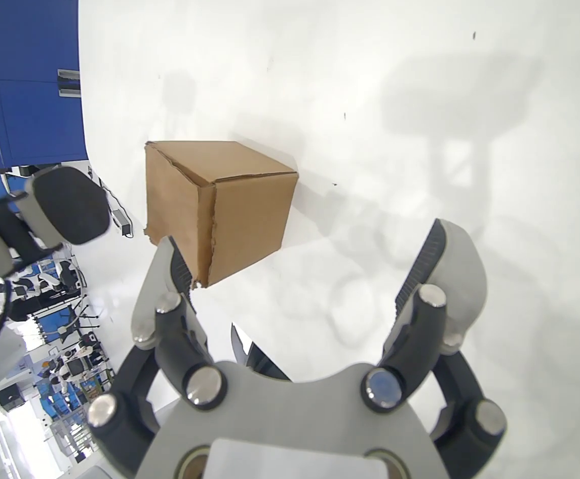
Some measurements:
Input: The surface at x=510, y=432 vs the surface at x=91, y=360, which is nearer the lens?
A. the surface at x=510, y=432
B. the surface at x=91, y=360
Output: A. the surface at x=510, y=432
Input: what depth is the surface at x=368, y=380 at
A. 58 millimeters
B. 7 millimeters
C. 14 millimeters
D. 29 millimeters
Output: A. 58 millimeters
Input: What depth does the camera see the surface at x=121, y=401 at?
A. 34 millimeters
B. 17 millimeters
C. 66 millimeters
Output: C. 66 millimeters
